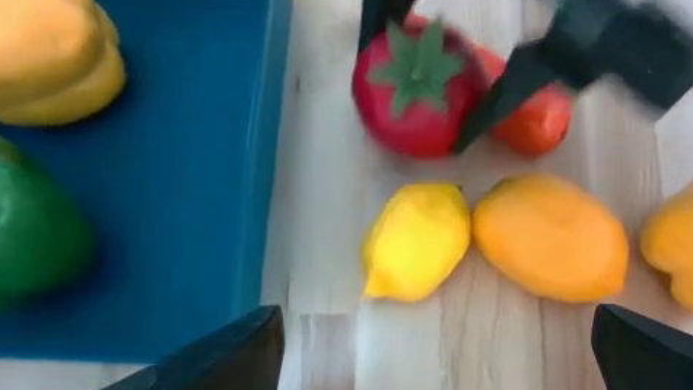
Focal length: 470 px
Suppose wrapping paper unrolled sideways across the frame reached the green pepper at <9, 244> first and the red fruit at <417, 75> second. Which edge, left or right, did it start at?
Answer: left
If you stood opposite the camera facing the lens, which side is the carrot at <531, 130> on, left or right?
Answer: left
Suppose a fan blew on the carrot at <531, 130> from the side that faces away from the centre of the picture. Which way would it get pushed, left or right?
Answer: left
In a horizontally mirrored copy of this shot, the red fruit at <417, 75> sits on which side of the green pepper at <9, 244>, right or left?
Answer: left
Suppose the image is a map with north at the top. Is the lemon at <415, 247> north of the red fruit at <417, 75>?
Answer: no
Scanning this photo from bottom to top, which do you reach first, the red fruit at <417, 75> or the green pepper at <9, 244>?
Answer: the green pepper
